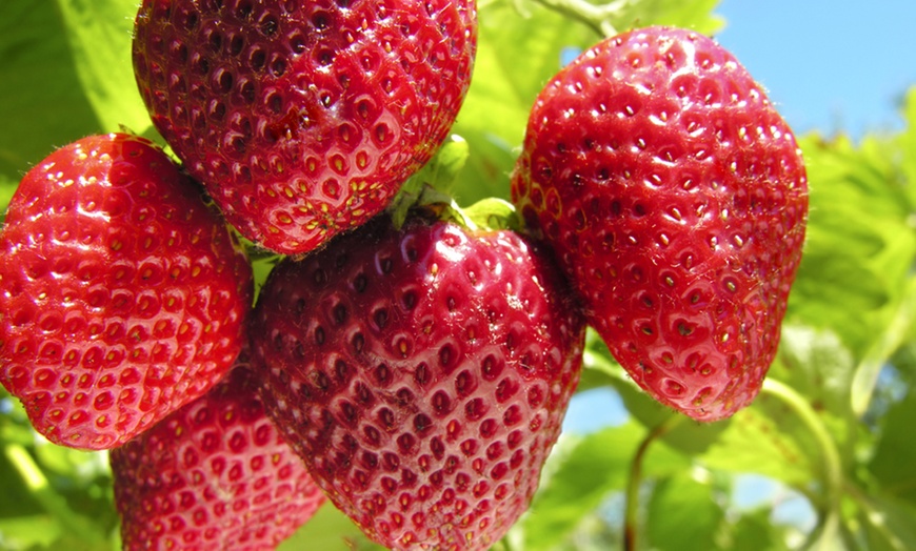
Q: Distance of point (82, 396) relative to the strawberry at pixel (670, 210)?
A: 6.0cm.
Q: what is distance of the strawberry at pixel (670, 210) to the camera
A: 13.0cm.
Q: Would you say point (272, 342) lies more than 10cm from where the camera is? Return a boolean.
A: True
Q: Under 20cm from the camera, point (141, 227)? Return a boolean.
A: True
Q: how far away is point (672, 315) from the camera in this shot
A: 13.0cm.
